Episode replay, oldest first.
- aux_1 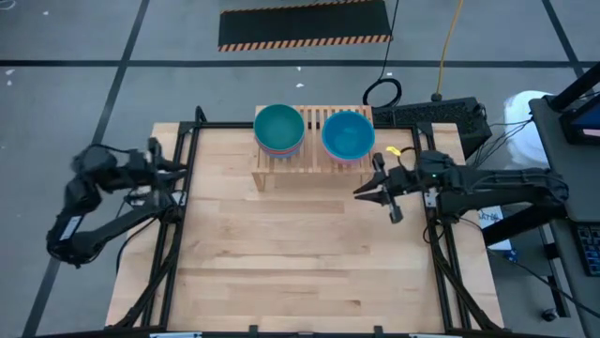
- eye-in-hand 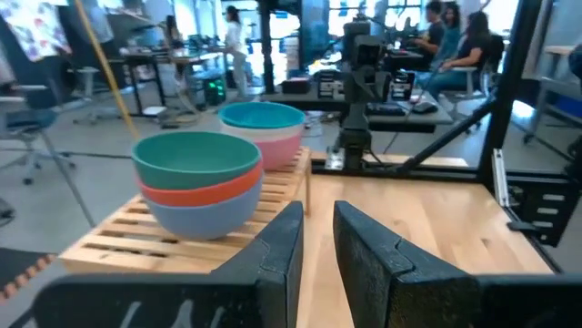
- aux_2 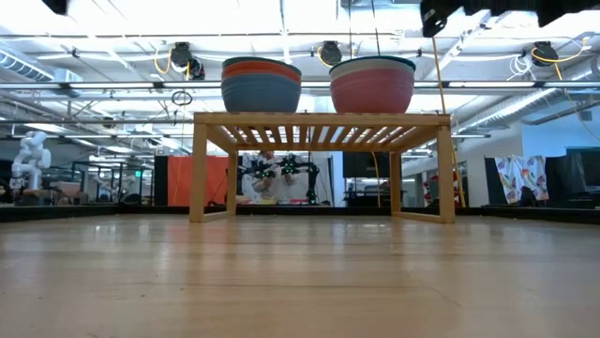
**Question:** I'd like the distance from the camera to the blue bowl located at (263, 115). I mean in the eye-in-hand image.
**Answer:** about 57 cm

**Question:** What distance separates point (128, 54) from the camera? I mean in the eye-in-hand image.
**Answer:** about 420 cm

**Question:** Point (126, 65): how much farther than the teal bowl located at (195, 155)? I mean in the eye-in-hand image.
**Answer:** about 388 cm

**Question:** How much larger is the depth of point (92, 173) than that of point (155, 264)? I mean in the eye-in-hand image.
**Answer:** about 263 cm

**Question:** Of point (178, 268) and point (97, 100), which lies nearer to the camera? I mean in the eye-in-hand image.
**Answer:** point (178, 268)

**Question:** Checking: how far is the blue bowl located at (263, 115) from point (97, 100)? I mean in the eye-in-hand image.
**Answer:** about 550 cm

